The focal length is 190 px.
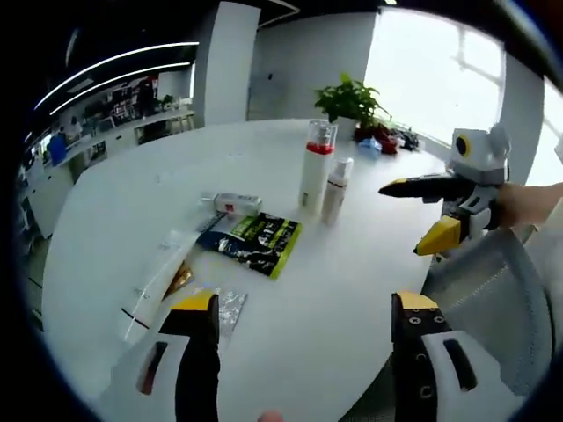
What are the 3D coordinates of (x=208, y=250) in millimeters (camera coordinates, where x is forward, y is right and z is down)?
(245, -134, 49)

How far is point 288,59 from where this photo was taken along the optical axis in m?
2.110

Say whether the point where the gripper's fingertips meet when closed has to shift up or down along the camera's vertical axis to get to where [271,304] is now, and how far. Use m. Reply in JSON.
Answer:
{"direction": "down", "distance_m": 0.053}

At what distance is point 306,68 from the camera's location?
204.8cm

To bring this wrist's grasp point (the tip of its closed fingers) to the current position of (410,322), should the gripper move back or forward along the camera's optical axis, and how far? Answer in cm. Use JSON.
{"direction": "back", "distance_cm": 5.4}

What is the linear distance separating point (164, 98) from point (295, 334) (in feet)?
19.148

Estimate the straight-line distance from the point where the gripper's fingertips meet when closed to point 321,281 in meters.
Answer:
0.120

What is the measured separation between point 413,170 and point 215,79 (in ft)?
8.452

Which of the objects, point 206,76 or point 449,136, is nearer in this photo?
point 449,136

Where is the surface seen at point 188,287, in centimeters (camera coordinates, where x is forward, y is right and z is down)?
(19.1, -14.1, 9.0)

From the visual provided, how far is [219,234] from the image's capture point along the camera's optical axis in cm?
26.8

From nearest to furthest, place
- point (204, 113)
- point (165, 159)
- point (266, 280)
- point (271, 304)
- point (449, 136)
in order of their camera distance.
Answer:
point (271, 304)
point (266, 280)
point (165, 159)
point (449, 136)
point (204, 113)

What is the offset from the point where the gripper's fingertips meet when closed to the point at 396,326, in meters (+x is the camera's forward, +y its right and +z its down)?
(-0.045, 0.055, 0.010)

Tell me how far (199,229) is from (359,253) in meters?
0.263

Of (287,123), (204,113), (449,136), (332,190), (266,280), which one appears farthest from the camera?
(204,113)

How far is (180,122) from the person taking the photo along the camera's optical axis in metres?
2.380

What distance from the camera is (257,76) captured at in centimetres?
256.2

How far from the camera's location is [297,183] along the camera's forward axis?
443 mm

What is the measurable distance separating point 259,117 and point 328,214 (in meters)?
3.284

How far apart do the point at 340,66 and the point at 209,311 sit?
2683mm

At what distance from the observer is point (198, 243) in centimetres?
24.9

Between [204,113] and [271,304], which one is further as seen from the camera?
[204,113]

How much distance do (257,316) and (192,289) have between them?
8.9 centimetres

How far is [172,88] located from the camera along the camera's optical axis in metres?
3.233

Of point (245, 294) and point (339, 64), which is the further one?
point (339, 64)

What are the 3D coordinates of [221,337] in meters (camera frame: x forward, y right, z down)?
(0.154, -0.084, 0.128)

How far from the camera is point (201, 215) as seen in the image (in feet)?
0.990
